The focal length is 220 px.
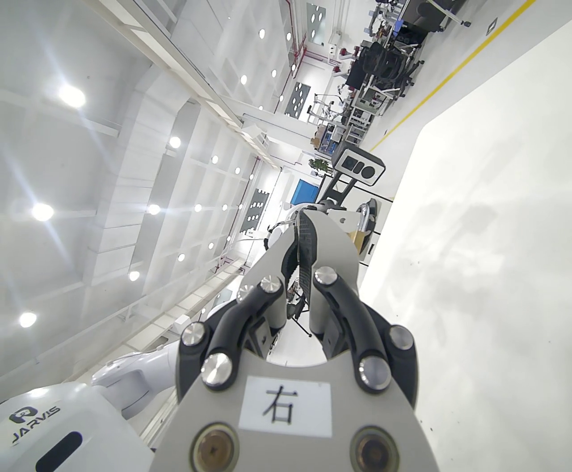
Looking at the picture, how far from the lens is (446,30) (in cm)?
283.4

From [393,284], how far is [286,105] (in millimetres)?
6882

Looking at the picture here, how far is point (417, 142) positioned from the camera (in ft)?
1.835

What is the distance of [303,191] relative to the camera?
260.4 cm

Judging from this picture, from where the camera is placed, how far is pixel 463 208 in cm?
30.9

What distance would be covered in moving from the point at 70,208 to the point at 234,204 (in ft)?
13.828

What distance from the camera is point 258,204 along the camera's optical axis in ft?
22.129

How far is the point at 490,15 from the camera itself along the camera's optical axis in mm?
1722

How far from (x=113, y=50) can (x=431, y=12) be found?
4.223 metres

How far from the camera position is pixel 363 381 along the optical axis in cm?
5.8

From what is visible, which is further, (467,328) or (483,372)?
(467,328)

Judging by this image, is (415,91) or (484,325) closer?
(484,325)

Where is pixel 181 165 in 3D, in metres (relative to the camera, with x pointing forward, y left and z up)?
(4.054, 2.058, 1.106)

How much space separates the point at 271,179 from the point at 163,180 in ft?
10.963

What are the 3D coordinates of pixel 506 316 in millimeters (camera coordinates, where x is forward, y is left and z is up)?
(191, -212, -92)

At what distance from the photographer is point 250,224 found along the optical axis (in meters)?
6.796

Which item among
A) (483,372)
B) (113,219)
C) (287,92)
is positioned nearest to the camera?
(483,372)
